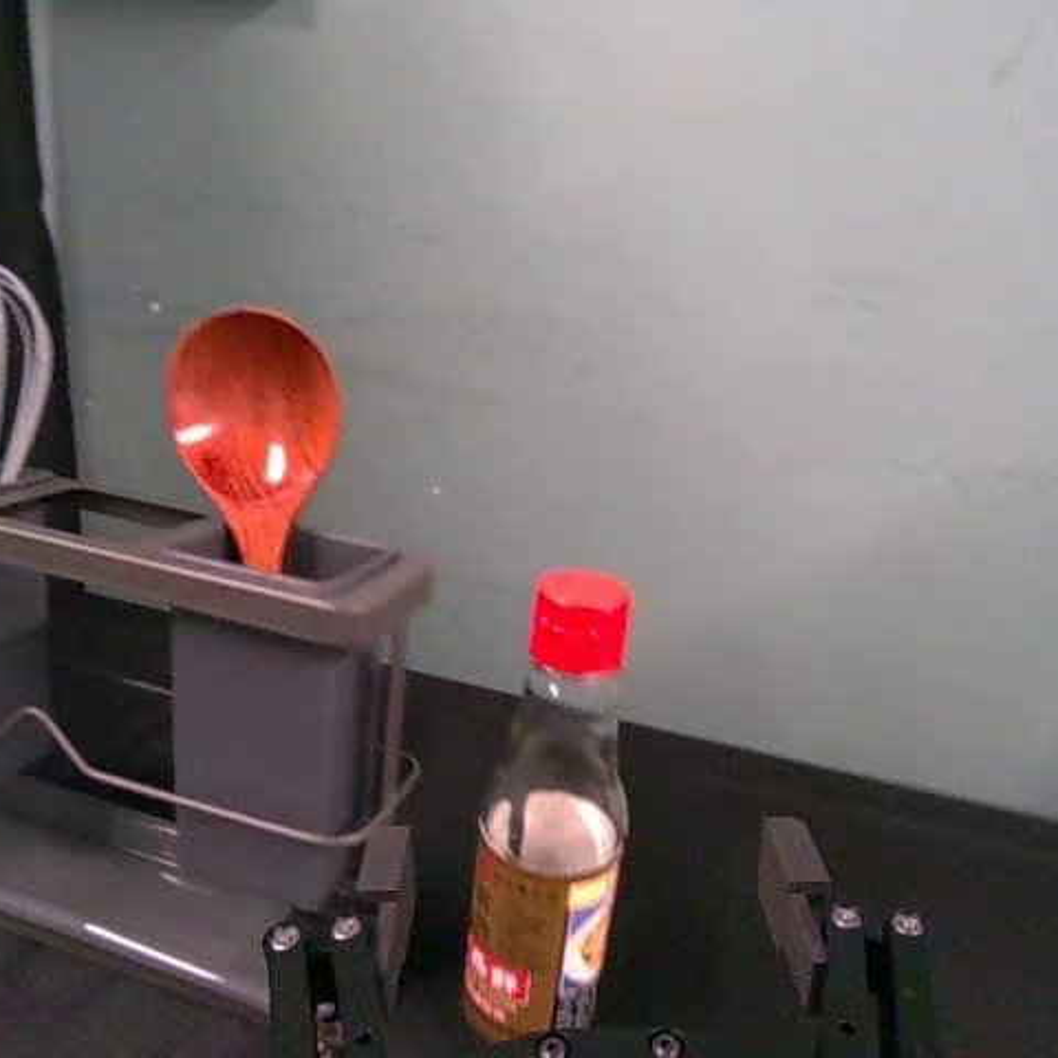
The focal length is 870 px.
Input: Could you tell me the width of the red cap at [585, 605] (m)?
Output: About 0.027 m.
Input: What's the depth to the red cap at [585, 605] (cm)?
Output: 24.9 cm.
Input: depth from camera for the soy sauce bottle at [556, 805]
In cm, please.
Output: About 26.7 cm.
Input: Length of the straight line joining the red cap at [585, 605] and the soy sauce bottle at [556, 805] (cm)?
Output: My estimate is 6.6 cm.
